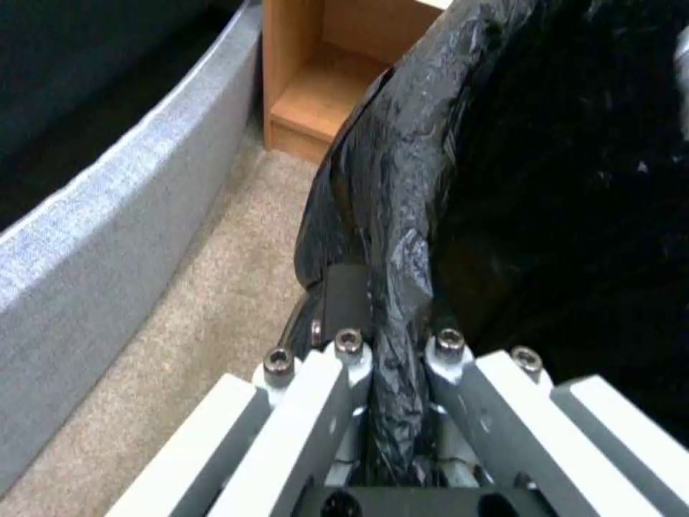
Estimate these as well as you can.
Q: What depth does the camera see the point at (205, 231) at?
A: I'd say 58.8 centimetres.
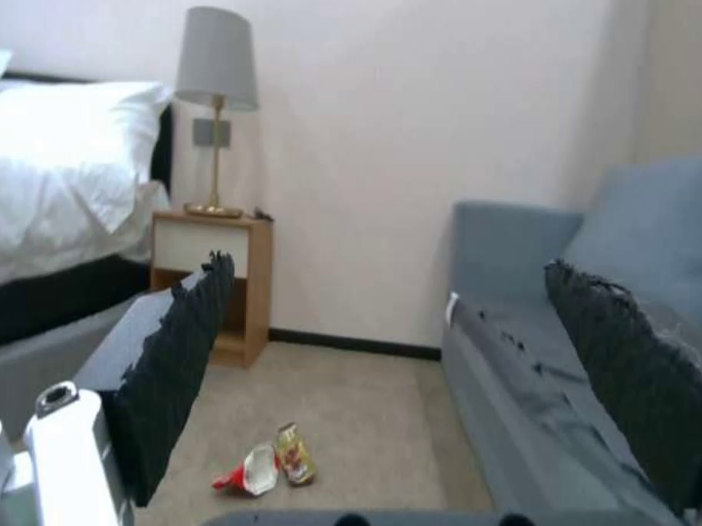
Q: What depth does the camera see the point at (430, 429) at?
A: I'd say 122.9 centimetres.
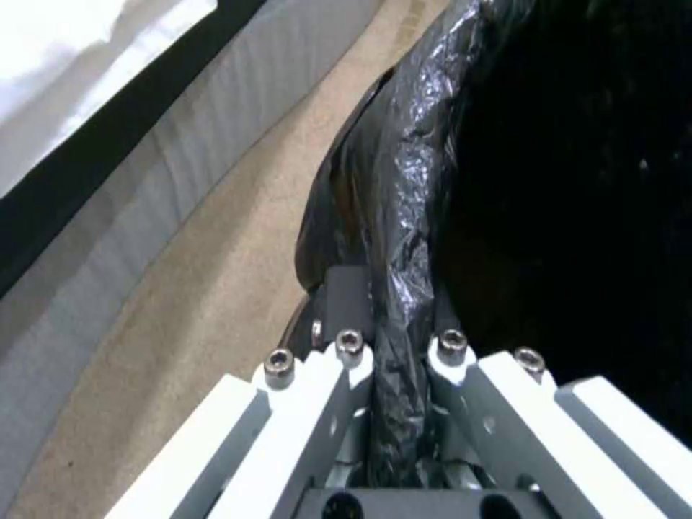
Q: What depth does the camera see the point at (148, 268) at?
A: I'd say 54.9 centimetres.
